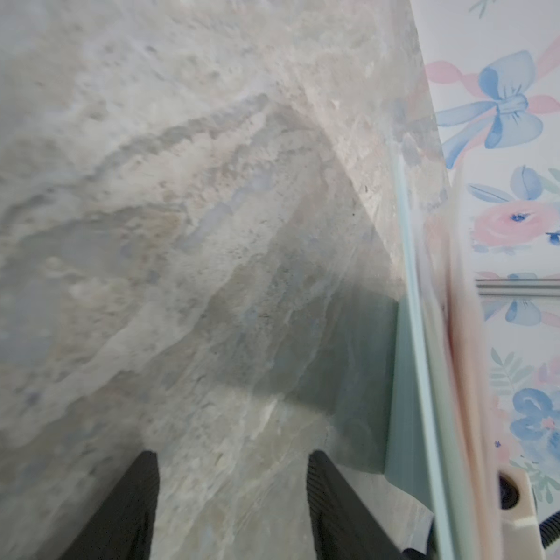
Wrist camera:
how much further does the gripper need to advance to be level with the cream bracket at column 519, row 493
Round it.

6 centimeters

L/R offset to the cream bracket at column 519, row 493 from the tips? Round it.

right by 18 centimeters

